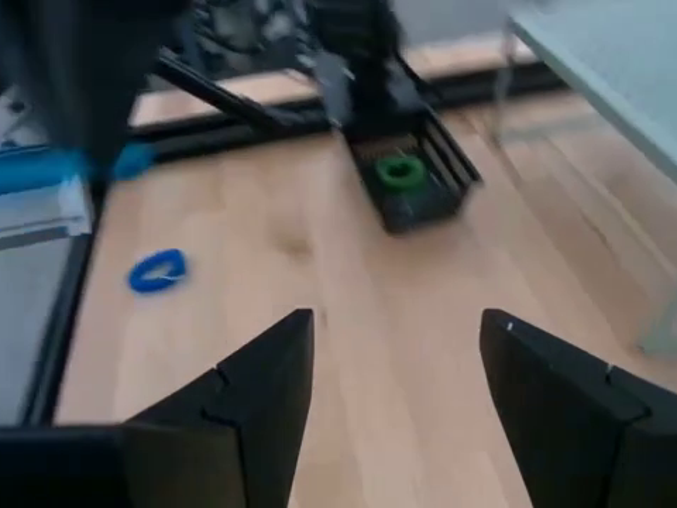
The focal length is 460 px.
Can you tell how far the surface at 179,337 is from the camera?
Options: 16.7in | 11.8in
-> 16.7in
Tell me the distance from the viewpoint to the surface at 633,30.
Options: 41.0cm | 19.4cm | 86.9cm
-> 41.0cm
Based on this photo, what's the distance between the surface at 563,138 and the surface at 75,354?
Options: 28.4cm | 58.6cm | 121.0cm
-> 58.6cm
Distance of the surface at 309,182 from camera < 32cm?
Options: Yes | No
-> No
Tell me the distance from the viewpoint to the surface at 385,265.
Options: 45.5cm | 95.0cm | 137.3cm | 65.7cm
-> 45.5cm
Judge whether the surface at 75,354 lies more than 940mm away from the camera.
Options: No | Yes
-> No
